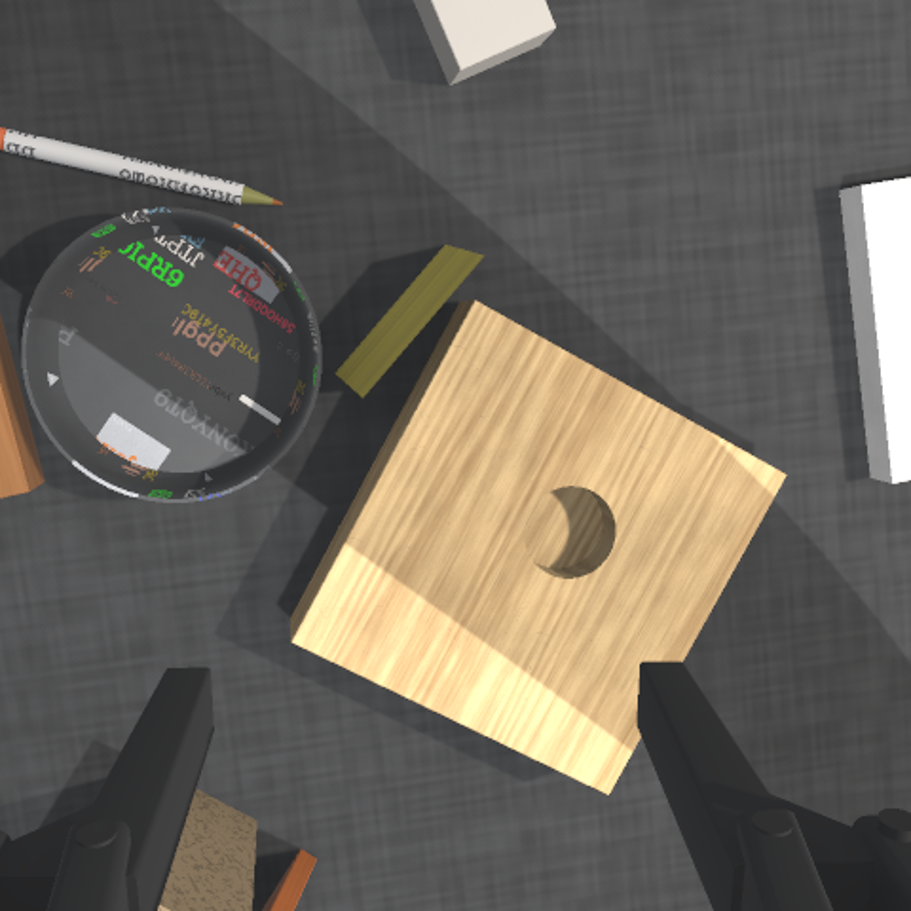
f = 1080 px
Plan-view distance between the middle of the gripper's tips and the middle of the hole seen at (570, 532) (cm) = 11.8 centimeters
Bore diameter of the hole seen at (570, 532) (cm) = 4.5 centimeters
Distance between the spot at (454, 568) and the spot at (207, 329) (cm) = 16.3 centimeters
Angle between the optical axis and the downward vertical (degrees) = 11 deg
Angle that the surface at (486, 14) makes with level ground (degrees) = 0 deg
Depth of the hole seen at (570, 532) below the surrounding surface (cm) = 2.2 centimeters
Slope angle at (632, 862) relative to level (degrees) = 0 deg
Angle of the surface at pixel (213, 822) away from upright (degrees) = 0 deg
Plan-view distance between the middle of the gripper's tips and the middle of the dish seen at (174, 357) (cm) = 8.3 centimeters
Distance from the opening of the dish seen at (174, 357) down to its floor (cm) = 3.0 centimeters
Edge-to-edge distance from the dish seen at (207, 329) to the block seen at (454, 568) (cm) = 4.0 centimeters
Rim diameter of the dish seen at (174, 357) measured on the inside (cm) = 12.9 centimeters
